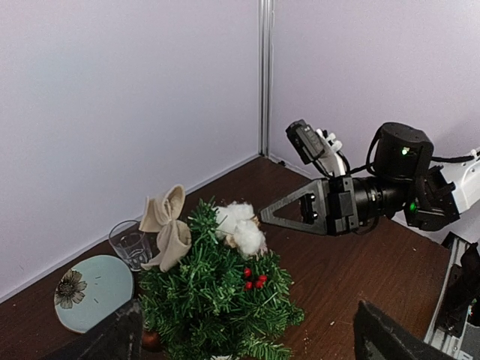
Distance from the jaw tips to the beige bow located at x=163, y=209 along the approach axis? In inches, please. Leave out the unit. 6.1
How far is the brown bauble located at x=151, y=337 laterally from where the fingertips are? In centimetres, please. left 11.4
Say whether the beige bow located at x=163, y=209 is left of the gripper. yes
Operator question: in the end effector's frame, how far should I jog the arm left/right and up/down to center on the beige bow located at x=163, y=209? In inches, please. left 3.5, down 1.5
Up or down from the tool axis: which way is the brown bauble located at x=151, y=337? down
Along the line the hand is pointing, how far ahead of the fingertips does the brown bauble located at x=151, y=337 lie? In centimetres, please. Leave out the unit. 8.8
